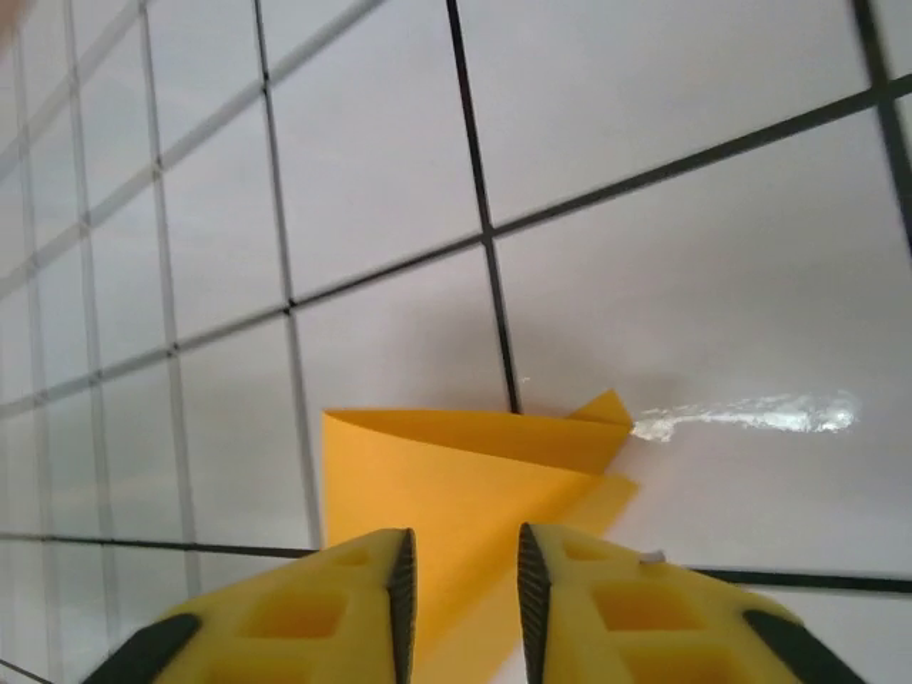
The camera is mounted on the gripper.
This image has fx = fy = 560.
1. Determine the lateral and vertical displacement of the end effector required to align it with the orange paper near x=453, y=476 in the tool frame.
0.3 centimeters left, 2.1 centimeters down
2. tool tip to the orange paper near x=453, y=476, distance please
5.1 centimeters
